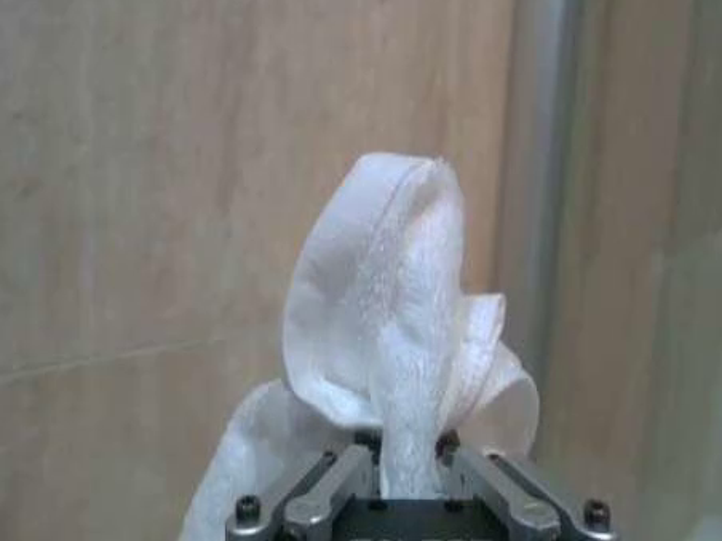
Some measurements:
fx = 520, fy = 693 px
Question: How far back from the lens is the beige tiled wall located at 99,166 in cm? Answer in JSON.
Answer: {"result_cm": 24.6}

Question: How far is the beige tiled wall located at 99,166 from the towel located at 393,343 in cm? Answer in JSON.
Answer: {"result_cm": 16.2}

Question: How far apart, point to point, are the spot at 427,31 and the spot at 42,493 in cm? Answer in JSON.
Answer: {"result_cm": 30.5}

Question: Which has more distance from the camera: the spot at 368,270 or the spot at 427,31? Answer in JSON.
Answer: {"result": "spot at 427,31"}

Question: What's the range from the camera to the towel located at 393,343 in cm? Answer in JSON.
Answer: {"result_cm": 16.8}

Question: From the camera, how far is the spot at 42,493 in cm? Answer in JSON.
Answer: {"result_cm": 24.9}

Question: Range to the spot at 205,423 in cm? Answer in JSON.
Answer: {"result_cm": 29.6}

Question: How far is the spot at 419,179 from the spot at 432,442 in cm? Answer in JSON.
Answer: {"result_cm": 6.7}

